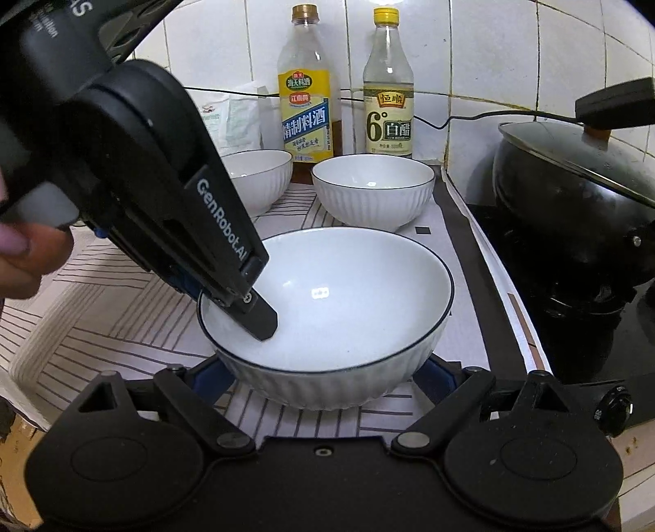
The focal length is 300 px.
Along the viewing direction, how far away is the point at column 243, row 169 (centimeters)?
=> Roughly 33.7 centimeters.
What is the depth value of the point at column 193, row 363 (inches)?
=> The camera is 6.8 inches from the point at column 193, row 363.
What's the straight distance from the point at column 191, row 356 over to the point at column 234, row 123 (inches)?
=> Around 13.6 inches, point to point.
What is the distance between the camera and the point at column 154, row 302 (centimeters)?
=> 22.0 centimeters from the camera.
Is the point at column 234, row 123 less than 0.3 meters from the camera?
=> nope
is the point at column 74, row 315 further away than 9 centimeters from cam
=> yep
